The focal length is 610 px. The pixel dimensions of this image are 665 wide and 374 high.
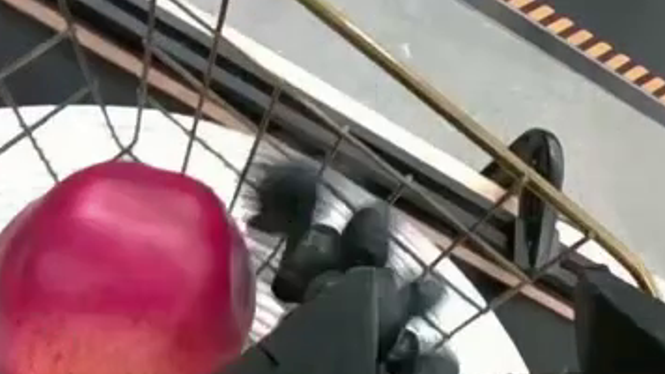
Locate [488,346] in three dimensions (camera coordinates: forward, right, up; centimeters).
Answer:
(27.5, 7.3, -7.4)

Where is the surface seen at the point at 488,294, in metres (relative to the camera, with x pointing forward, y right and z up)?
(0.291, 0.077, -0.053)

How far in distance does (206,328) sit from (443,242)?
0.144 m

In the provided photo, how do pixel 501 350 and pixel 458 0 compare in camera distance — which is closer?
pixel 501 350

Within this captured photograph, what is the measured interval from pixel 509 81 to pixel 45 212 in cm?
146.7

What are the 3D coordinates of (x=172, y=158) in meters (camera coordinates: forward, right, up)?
(0.283, -0.069, 0.013)

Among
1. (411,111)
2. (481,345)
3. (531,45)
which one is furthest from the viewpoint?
(531,45)

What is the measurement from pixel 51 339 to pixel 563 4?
1.775 metres

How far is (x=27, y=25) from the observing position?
299mm

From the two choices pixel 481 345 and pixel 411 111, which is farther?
pixel 411 111

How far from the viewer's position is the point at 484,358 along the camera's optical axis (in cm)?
27.2

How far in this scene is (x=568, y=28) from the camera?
1649 mm

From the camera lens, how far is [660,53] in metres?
1.707

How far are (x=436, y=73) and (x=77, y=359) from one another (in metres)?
1.381

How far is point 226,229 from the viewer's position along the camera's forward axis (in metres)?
0.207

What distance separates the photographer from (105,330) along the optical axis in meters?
0.179

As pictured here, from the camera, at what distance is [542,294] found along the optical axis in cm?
29.7

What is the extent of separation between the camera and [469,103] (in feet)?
4.813

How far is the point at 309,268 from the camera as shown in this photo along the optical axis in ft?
0.627

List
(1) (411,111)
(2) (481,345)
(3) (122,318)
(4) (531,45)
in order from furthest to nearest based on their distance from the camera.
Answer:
1. (4) (531,45)
2. (1) (411,111)
3. (2) (481,345)
4. (3) (122,318)

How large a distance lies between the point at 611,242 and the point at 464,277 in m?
0.118

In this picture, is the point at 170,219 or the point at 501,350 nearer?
the point at 170,219
